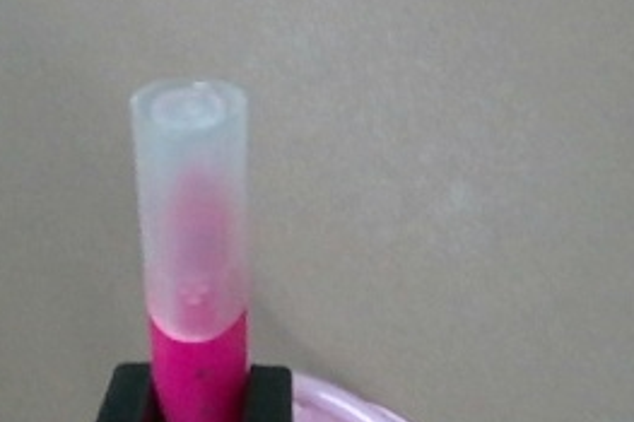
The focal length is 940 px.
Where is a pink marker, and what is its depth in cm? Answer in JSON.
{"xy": [191, 124], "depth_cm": 13.5}
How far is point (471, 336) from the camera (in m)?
0.26
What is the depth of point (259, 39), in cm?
30.6
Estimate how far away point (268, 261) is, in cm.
28.3
